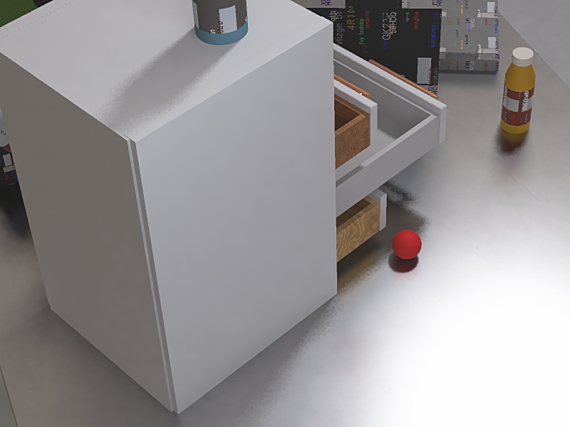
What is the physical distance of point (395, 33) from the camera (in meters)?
1.878

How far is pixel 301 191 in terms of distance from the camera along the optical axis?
148.4 cm

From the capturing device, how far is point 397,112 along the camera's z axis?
174.0 cm

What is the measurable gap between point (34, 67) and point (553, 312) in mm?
737

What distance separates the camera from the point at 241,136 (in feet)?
4.429

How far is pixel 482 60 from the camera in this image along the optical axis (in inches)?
78.42

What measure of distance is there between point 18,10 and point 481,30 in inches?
36.00

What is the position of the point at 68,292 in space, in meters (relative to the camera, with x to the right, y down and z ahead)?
(-0.272, 0.099, 1.580)

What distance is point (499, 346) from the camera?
1.587 meters

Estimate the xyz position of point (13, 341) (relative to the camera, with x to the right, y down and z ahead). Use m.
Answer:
(-0.352, 0.166, 1.624)

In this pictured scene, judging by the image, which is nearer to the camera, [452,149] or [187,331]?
[187,331]

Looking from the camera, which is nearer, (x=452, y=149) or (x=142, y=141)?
(x=142, y=141)

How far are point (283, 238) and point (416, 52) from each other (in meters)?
0.519

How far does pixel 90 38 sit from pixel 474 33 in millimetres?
844

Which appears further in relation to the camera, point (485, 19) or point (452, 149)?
point (485, 19)

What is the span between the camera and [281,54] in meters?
1.331

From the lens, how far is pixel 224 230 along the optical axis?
4.630ft

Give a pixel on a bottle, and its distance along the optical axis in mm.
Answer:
(518, 92), 1836 mm
